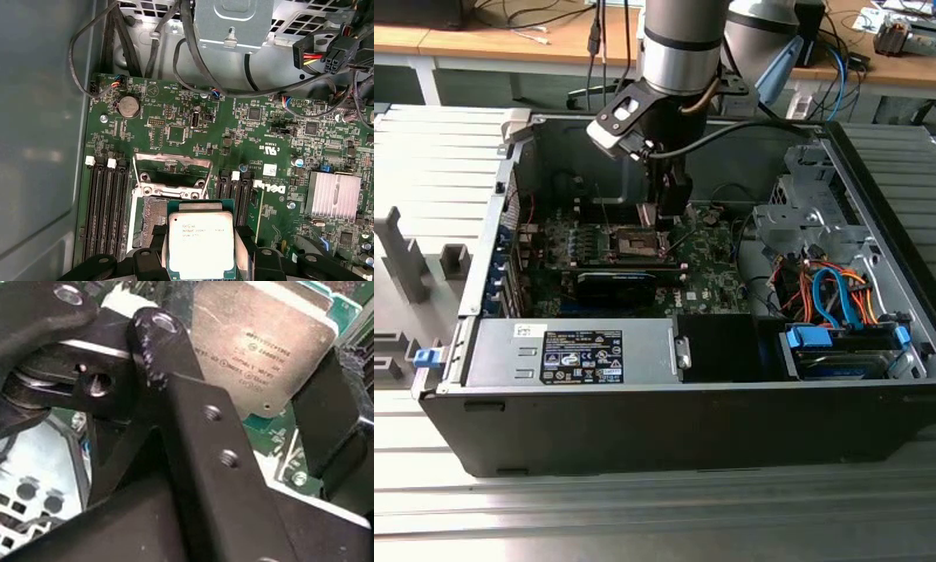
Compared with the spot at (232, 539), the cpu near (268, 342) is farther from the lens by 7 centimetres.
From the lens, the spot at (279, 313) is about 14 centimetres away.
As the crow flies, the cpu near (268, 342) to the spot at (348, 447) is 4 centimetres.
Behind the spot at (314, 537), at a greater camera distance, sits the spot at (348, 447), by 4 centimetres.
The depth of the spot at (337, 375) is 14 centimetres.
In camera coordinates, the spot at (356, 284) has a depth of 21 centimetres.
